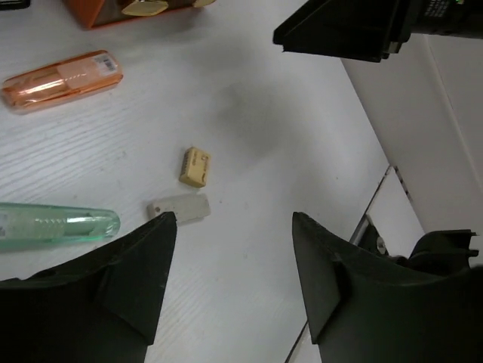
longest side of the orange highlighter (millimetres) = 83
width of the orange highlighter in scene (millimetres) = 27
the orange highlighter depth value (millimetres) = 212
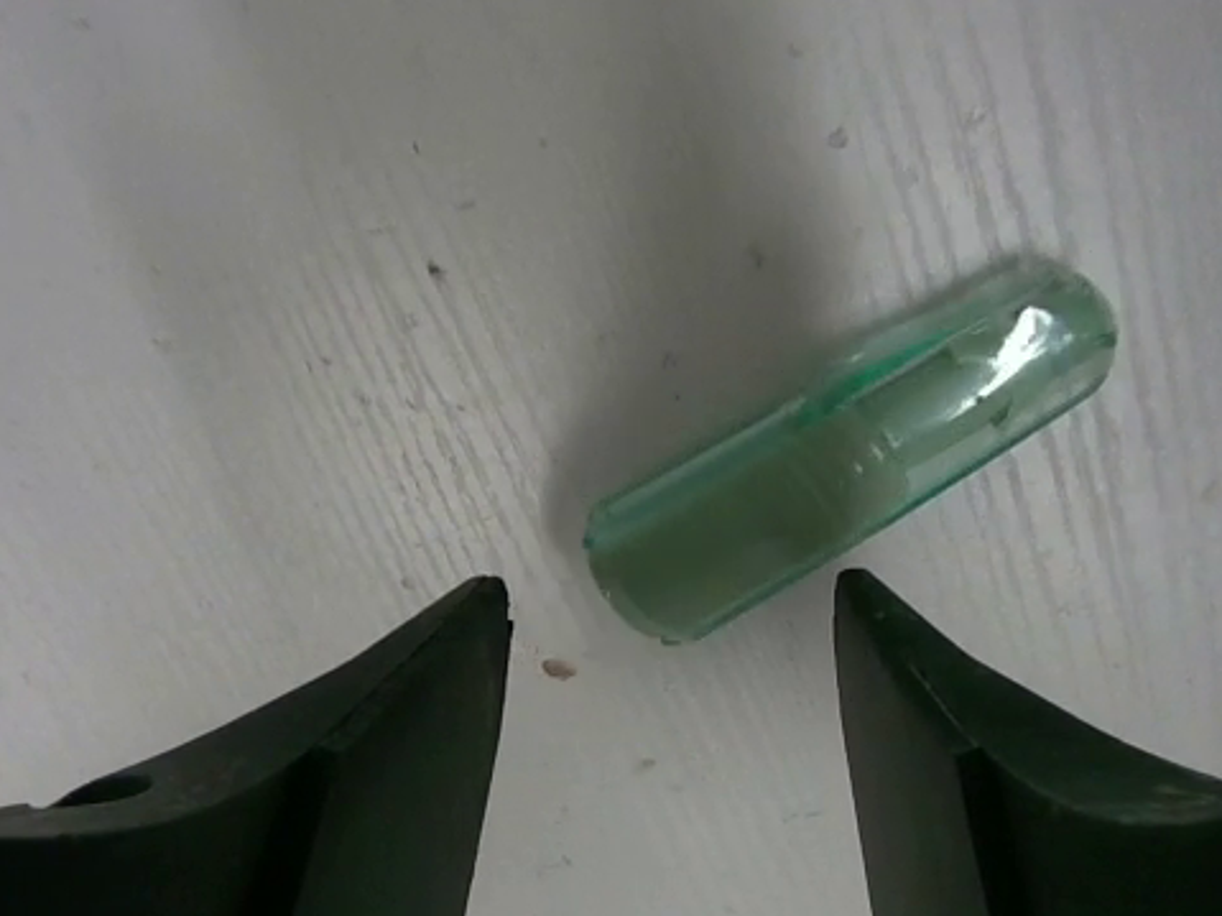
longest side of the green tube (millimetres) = 88
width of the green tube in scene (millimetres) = 24
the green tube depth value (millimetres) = 150
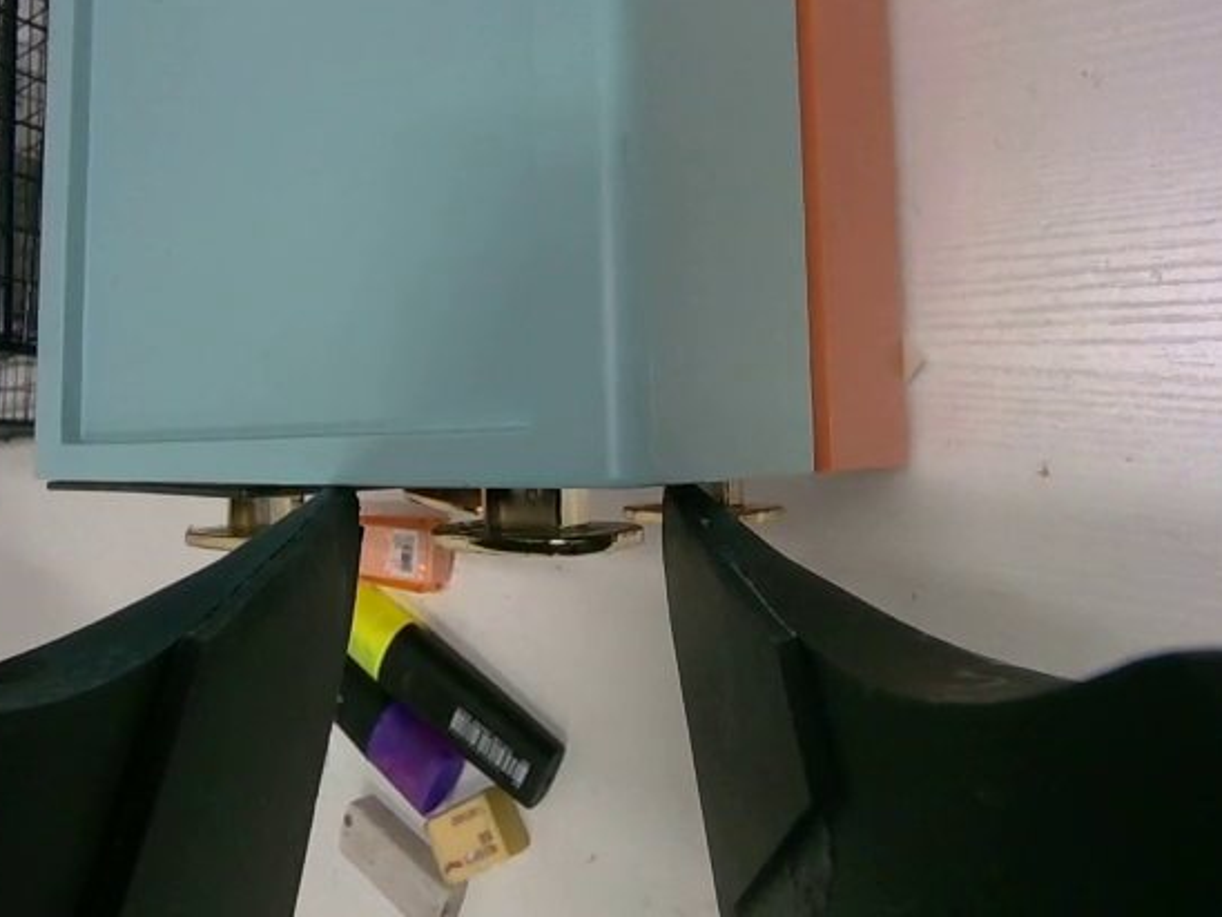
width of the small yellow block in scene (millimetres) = 23
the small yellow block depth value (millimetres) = 293
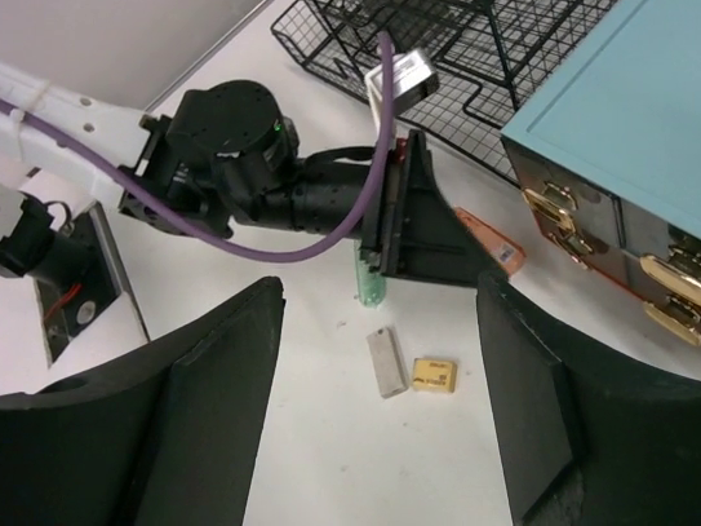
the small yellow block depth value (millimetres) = 394
